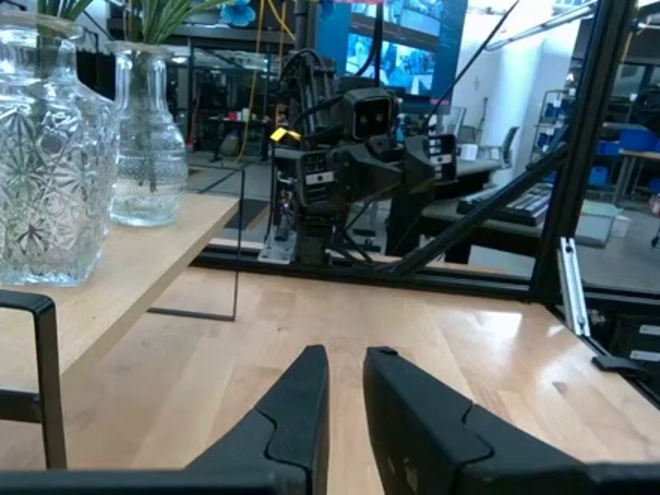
**Question:** What left-right and up-down translation of the end effector aligns it with the vase located at <27, 126>, leaving depth alone? Use mm. Number only. Use signs: + is right and down.
**Answer:** (-129, -44)

**Question:** Forward gap along the gripper's axis between gripper tips and the vase located at <27, 126>? Use mm. Number only.
**Answer:** 125

